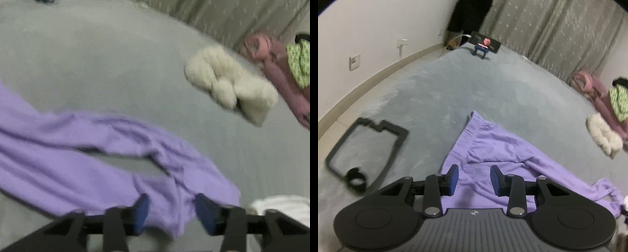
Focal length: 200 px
Relative to the white garment at x=296, y=208, how far back does the white plush toy at x=230, y=87 sit? Use cm. Answer: 16
So how much further back is pixel x=125, y=38 than pixel x=306, y=246, then? Use cm. Answer: 48
Depth estimate for pixel x=266, y=134, please. Use cm. Answer: 48
Range to pixel x=245, y=39? Use cm. Answer: 208
Which one's nearer, pixel x=153, y=91 or pixel x=240, y=95? Answer: pixel x=153, y=91
In this image, is pixel x=79, y=25 over 21 cm away from the camera? (yes/no) Answer: yes
Any idea how far the white plush toy at x=230, y=87 is from the white garment at x=296, y=208? Use cm. Answer: 33
